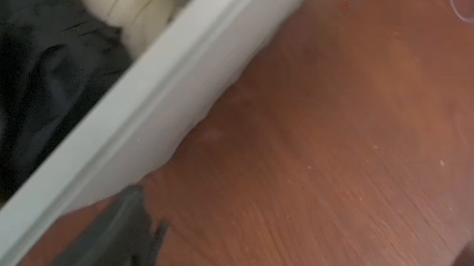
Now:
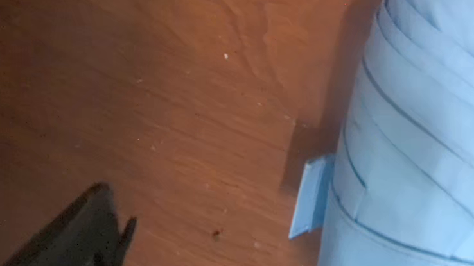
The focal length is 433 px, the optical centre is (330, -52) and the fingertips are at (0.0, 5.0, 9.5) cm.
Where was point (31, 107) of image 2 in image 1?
[292, 122]
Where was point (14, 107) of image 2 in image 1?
[281, 116]
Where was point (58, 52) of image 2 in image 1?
[331, 98]
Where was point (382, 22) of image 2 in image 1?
out of view
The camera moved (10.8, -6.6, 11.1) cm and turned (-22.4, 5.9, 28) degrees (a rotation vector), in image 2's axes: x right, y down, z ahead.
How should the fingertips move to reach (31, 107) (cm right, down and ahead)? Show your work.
In image 1: (292, 122)
Lens distortion: small
With the camera's turn undone = (292, 122) rotated by (22.4, -5.9, -28) degrees = (294, -41)
Disparity in x = 294 - 31 = 263 px
Pixels from centre = 294 - 330 = -36 px
Depth = (focal length · move right - pixels from centre · move ahead) / disparity = (433 · 10.8 - (-36) · 11.1) / 263 = (4676.4 - (-399.6)) / 263 = 5076 / 263 = 19.3 cm
Right of the camera ≈ -13.4 cm
Down from the camera ≈ 6.6 cm
From the fingertips = (right, down, depth) - fingertips = (-13.4, 6.6, 19.3) - (0.0, 5.0, 9.5) = (-13.4, 1.6, 9.8) cm
Between the fingers? no
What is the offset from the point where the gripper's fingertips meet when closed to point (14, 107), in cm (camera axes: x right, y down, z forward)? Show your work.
In image 1: (281, 116)
Lens distortion: small
With the camera's turn undone = (281, 116) rotated by (22.4, -5.9, -28) degrees = (282, -41)
Disparity in x = 282 - 14 = 268 px
Pixels from centre = 282 - 330 = -48 px
Depth = (focal length · move right - pixels from centre · move ahead) / disparity = (433 · 10.8 - (-48) · 11.1) / 268 = (4676.4 - (-532.8)) / 268 = 5209.2 / 268 = 19.4 cm
Right of the camera ≈ -14.2 cm
Down from the camera ≈ 6.7 cm
From the fingertips = (right, down, depth) - fingertips = (-14.2, 6.7, 19.4) - (0.0, 5.0, 9.5) = (-14.2, 1.7, 9.9) cm
Between the fingers? no
